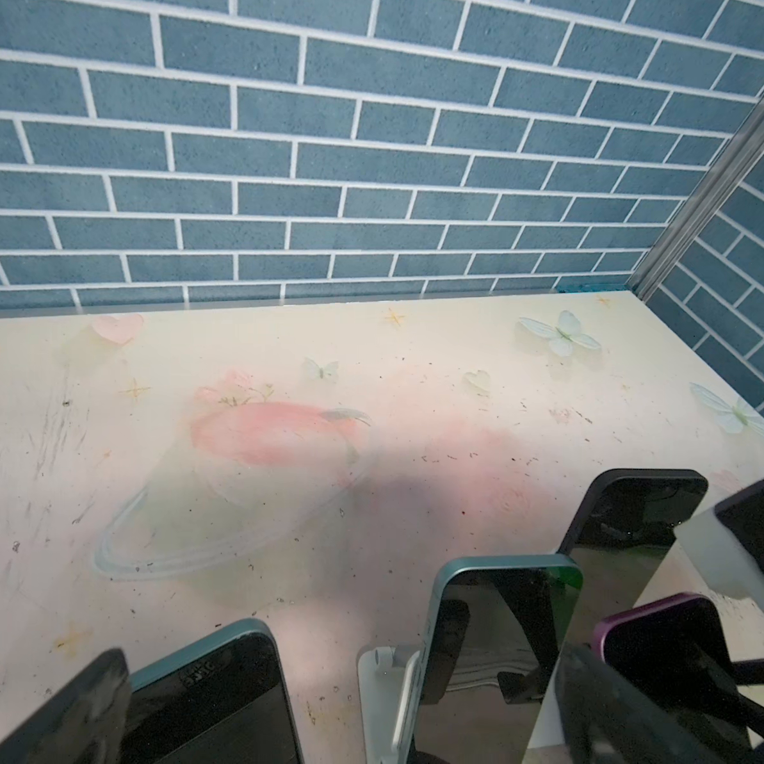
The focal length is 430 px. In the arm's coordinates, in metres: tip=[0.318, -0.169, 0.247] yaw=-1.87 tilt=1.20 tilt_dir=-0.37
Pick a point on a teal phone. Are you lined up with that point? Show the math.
Teal phone: pixel (207, 688)
Spot straight below the gripper: (287, 738)
Error right in the picture ≈ -0.031 m
Error up in the picture ≈ 0.010 m
Picture right, in the arm's axes = (cos(yaw), sin(yaw)) = (cos(-1.87), sin(-1.87)) = (-0.295, -0.956)
Picture up, in the arm's axes = (-sin(yaw), cos(yaw)) = (0.956, -0.295)
Move = error right · picture right + error up · picture up = -0.031 · (-0.295, -0.956) + 0.010 · (0.956, -0.295) = (0.019, 0.027) m
Goal = tip + move = (0.318, -0.169) + (0.019, 0.027) = (0.337, -0.142) m
Distance to move = √(0.019² + 0.027²) = 0.033 m
Lined up (within 0.02 m)? 0.033 ≥ 0.02, so no
